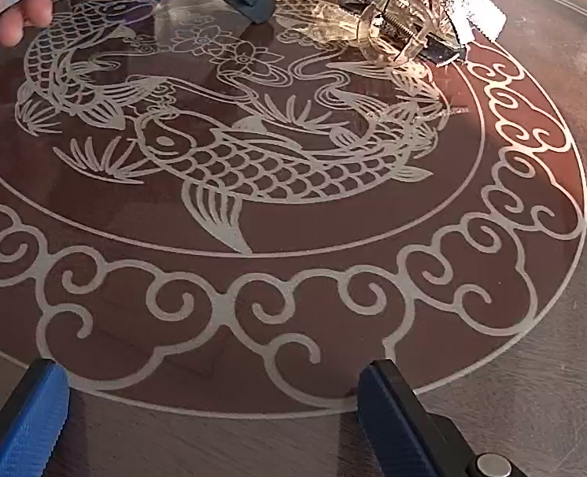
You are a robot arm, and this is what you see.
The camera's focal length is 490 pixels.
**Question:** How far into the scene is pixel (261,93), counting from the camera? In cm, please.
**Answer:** 21.2 centimeters

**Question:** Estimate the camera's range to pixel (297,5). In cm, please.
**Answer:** 27.6 centimeters

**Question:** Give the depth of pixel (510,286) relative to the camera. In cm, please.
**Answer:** 16.3 centimeters

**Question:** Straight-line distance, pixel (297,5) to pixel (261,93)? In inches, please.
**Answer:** 4.0 inches

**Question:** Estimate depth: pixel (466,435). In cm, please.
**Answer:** 12.7 centimeters

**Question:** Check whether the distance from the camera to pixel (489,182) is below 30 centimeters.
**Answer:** yes

